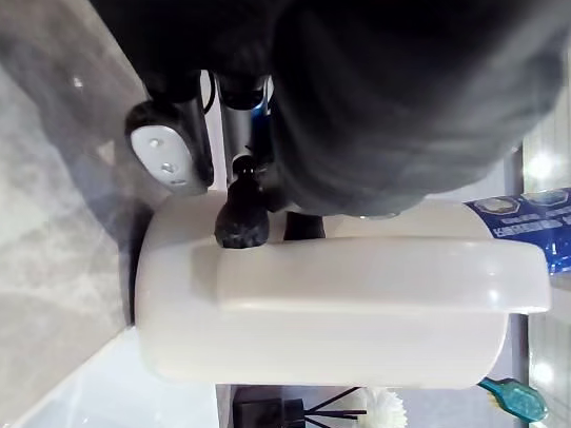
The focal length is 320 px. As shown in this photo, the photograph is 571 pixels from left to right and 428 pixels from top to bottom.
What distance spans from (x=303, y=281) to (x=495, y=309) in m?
0.064

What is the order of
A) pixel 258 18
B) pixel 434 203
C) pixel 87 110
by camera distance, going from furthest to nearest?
1. pixel 434 203
2. pixel 87 110
3. pixel 258 18

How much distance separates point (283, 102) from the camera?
68mm

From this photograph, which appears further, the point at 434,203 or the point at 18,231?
the point at 434,203

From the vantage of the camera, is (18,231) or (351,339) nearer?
(18,231)

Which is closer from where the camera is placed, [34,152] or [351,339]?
[34,152]

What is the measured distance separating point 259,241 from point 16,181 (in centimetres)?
5.9

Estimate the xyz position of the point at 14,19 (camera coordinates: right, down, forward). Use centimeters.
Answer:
(-5.3, -3.8, 6.4)

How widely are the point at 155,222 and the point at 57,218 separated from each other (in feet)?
0.161

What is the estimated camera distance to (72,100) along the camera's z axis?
0.279 feet

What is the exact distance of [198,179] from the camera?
0.358ft

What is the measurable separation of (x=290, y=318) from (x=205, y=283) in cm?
3.3

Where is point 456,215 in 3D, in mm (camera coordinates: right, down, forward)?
(72, 1, 133)

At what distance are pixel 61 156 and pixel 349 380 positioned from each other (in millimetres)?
116

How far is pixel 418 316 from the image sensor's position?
0.109 meters

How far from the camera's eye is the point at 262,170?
0.104 meters

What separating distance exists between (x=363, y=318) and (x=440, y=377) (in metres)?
0.039

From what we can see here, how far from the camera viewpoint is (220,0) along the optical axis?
0.206 ft

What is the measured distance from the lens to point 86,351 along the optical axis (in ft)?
0.309

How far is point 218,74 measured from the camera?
0.277 feet

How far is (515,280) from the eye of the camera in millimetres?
107

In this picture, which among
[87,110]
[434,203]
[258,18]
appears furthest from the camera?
[434,203]

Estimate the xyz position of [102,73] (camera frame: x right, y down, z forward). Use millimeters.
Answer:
(-56, -43, 100)
